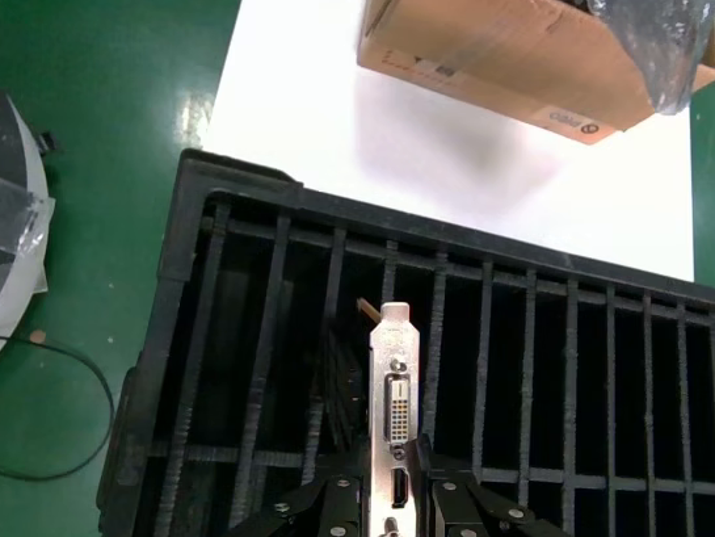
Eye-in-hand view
**Question:** Now determine: the point at x=55, y=143 or the point at x=245, y=150, which is farther from the camera?
**Answer:** the point at x=55, y=143

**Question:** Now determine: the point at x=127, y=214 or the point at x=709, y=451, which is farther from the camera?
**Answer:** the point at x=127, y=214

**Question:** Now determine: the point at x=263, y=469 or the point at x=566, y=445, which is farther from the camera?
**Answer:** the point at x=566, y=445

**Question:** please estimate depth for the point at x=105, y=356
Answer in m.
**Answer:** 1.051 m

**Question:** The point at x=105, y=356 to the point at x=55, y=143, how far, in m?
**Answer:** 0.468 m

